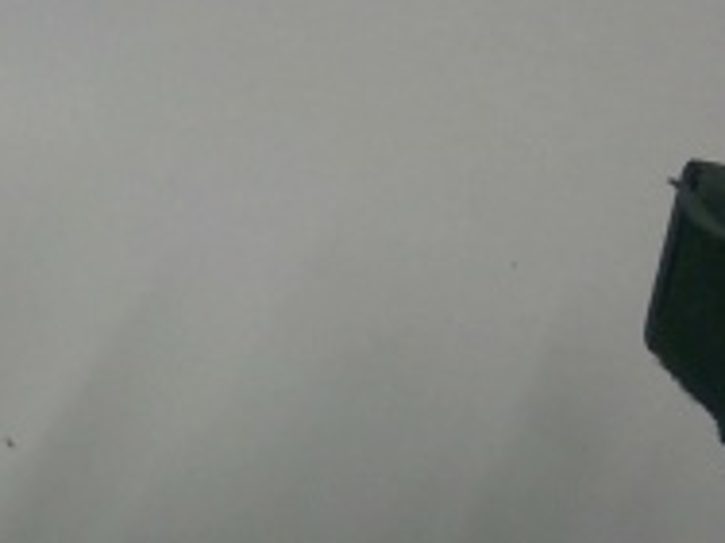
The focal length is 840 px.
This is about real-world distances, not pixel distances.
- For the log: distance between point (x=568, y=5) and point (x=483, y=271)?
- about 8.7 cm
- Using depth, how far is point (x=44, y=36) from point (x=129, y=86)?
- about 5.1 cm
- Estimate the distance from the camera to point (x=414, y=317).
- about 16.4 cm
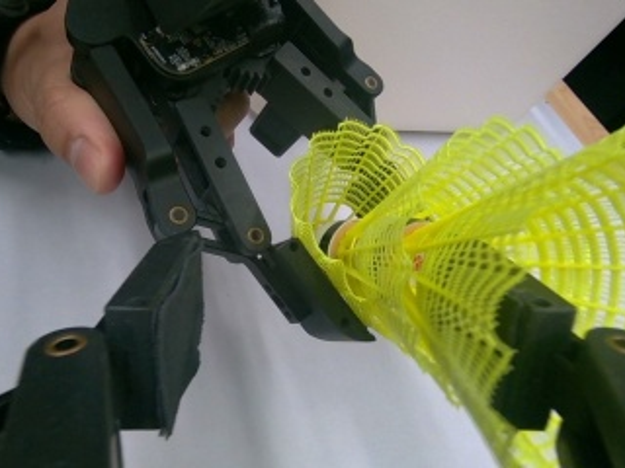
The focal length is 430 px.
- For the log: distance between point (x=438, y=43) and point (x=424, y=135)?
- about 9.5 cm
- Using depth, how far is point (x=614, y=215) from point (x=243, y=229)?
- about 8.8 cm
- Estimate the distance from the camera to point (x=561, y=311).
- about 7.0 cm
